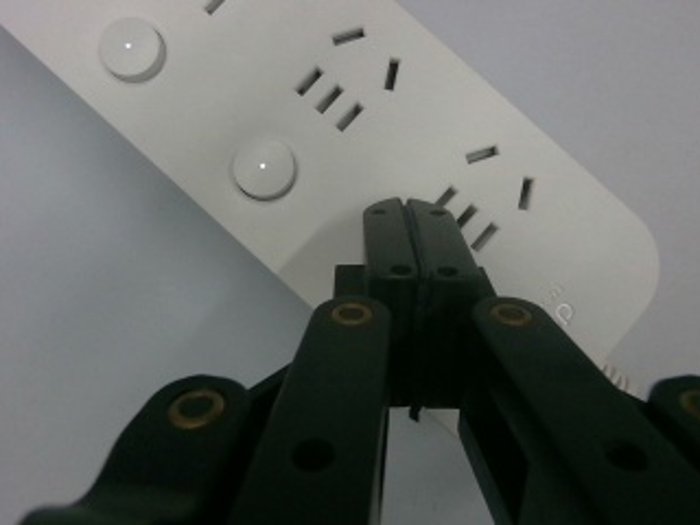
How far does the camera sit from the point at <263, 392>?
approx. 0.070 meters
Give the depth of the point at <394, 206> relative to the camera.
approx. 0.107 meters
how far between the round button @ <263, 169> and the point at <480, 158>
approx. 0.050 meters
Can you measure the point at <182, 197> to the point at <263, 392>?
approx. 0.090 meters
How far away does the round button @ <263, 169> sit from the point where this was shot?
approx. 0.109 meters
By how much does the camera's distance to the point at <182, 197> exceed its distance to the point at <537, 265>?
approx. 0.035 meters
